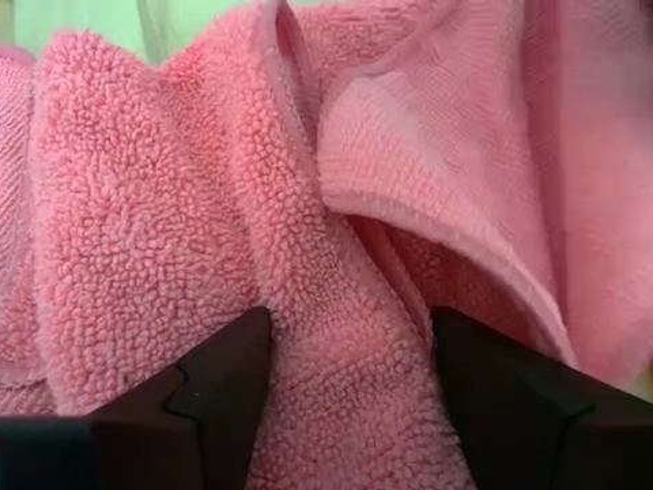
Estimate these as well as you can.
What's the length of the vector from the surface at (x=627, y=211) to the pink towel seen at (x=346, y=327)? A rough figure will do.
0.07 meters
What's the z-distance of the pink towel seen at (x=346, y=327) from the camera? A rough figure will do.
0.10 meters
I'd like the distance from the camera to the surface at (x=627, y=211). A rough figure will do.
0.11 meters
